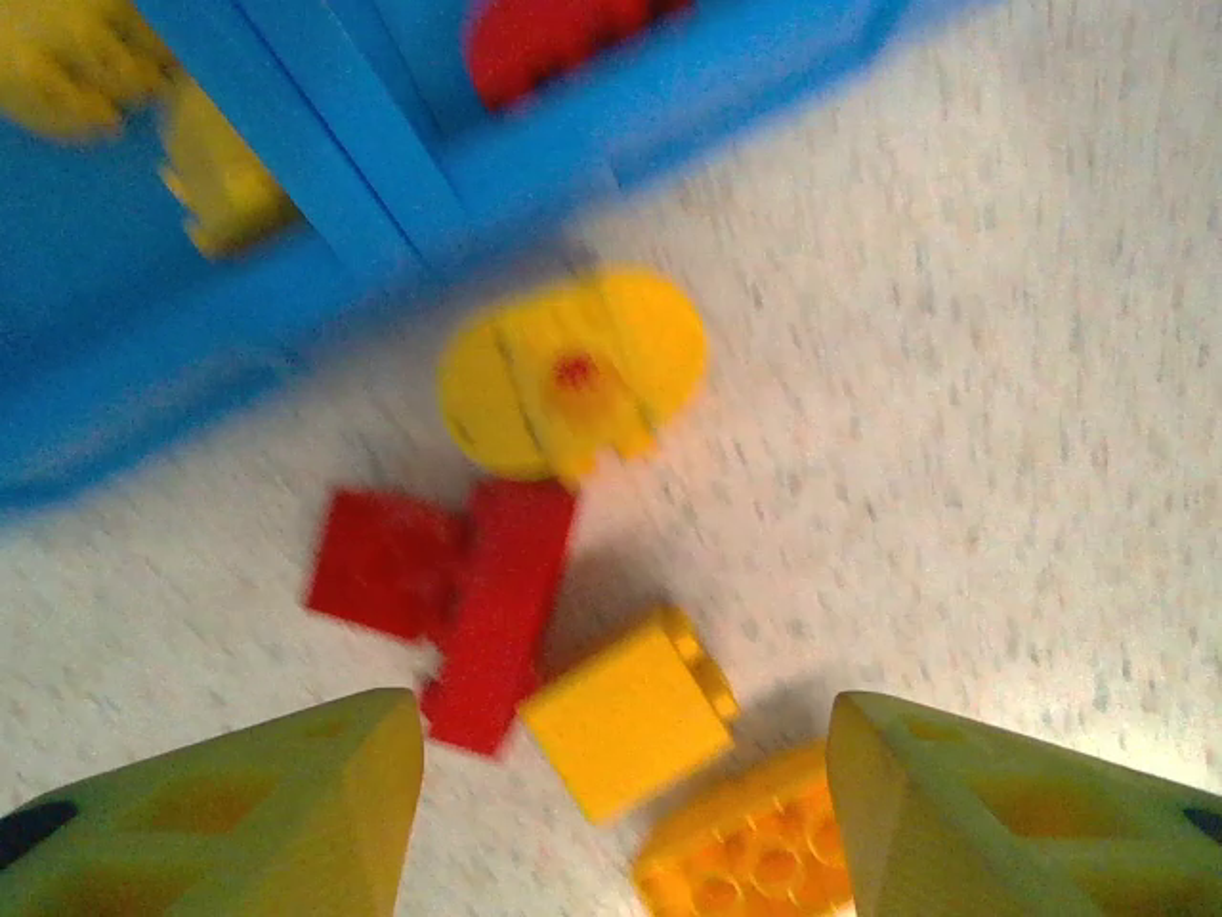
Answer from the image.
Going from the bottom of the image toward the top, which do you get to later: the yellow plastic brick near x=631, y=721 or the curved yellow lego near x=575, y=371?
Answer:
the curved yellow lego
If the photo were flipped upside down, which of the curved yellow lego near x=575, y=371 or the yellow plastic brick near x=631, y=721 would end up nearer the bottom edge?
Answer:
the curved yellow lego
